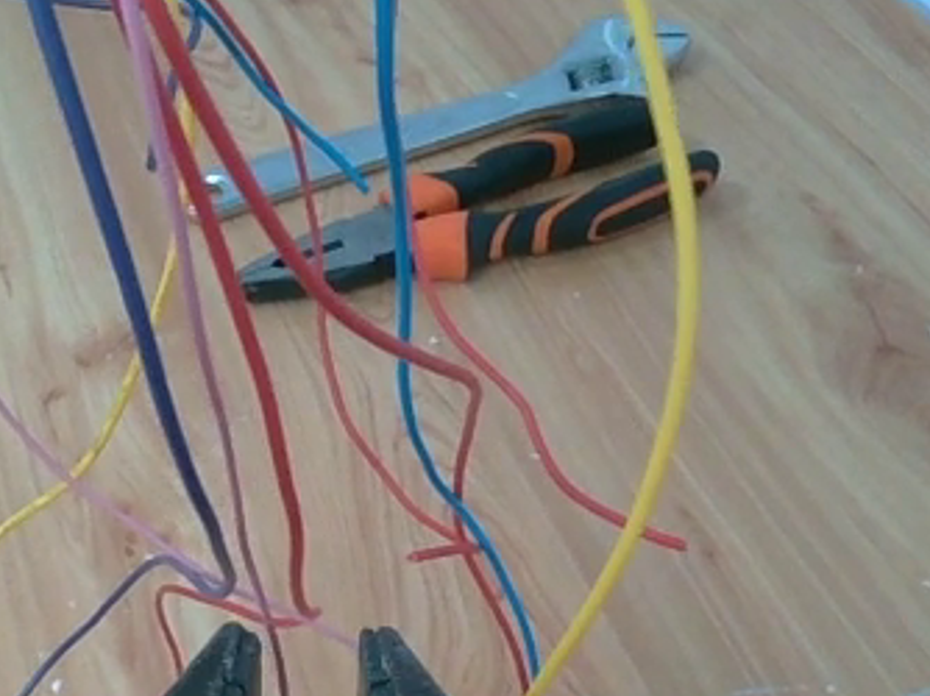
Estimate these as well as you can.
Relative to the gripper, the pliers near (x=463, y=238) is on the right.
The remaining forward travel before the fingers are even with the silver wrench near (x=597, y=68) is 381 millimetres.
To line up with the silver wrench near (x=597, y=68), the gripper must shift right.
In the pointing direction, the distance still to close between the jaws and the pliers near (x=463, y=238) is 259 millimetres.
